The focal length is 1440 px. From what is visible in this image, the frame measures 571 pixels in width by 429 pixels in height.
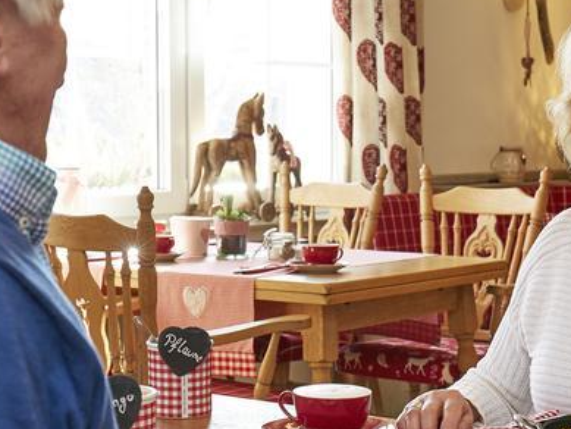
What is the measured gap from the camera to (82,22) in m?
5.07

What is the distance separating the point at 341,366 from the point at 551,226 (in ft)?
7.49

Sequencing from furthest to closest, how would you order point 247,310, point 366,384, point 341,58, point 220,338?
point 341,58, point 366,384, point 247,310, point 220,338

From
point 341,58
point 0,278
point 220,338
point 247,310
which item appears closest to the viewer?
point 0,278

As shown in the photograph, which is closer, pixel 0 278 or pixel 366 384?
pixel 0 278

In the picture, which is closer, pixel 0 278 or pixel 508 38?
pixel 0 278

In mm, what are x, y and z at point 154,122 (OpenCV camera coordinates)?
(-475, -335, 5380)

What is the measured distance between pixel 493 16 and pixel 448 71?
0.43 m

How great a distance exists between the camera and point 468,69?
263 inches

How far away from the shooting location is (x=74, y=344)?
0.99m

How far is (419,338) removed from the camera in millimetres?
4577

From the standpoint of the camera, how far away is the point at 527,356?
2109mm

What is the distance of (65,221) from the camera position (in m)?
3.21

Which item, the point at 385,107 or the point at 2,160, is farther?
the point at 385,107

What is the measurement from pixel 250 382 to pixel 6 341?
10.3 feet

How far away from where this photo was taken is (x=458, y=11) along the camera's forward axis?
21.6ft

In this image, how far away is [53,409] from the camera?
37.8 inches

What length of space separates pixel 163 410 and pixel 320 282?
5.88 feet

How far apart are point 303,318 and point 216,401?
4.99ft

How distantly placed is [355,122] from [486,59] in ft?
3.73

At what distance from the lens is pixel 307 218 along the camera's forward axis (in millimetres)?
5240

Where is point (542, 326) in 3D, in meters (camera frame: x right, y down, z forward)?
(0.37, 0.16, 2.07)

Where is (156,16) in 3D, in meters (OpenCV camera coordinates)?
(-0.46, -0.72, 5.34)
